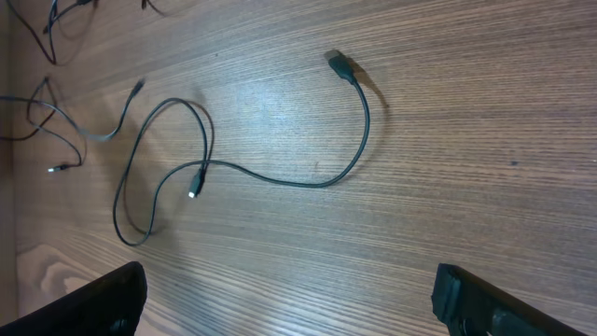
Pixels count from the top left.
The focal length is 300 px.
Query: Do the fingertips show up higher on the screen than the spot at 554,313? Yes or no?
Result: Yes.
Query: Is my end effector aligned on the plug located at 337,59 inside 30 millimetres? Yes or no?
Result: No.
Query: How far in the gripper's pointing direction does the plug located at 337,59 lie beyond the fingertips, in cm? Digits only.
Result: 24.3
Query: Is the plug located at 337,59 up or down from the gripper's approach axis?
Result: up
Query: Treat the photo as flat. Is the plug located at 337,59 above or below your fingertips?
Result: Above.
